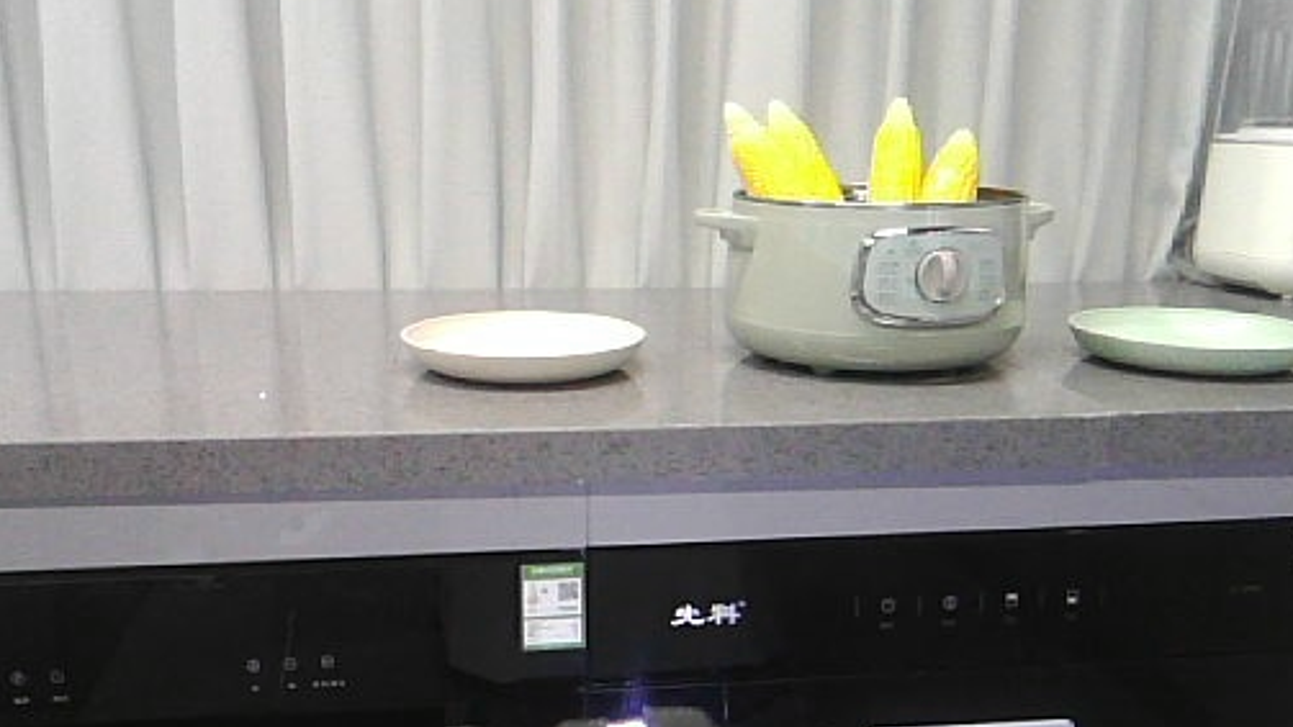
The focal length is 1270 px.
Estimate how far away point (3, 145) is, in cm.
134.4
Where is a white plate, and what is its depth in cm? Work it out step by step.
Position in the image: (471, 355)
Endpoints: (407, 346), (638, 346)
Size in the image = 638 - 407 = 231 px
Real size ≈ 17.5 cm
Distance = focal length × real size / size in the image = 1270 × 17.5 / 231 = 96.2 cm
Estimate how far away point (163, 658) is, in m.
0.864
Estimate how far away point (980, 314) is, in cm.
95.8
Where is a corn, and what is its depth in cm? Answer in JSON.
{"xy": [898, 147], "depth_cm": 110.7}
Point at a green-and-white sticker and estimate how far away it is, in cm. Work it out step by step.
Position in the image: (551, 586)
Endpoints: (553, 563), (553, 648)
Size in the image = 648 - 563 = 85 px
Real size ≈ 6.2 cm
Distance = focal length × real size / size in the image = 1270 × 6.2 / 85 = 92.6 cm
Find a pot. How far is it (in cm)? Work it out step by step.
Position in the image: (852, 283)
Endpoints: (727, 283), (1025, 277)
Size in the image = √((1025 - 727)² + (283 - 277)²) = 298 px
Real size ≈ 23.0 cm
Distance = focal length × real size / size in the image = 1270 × 23.0 / 298 = 98.0 cm
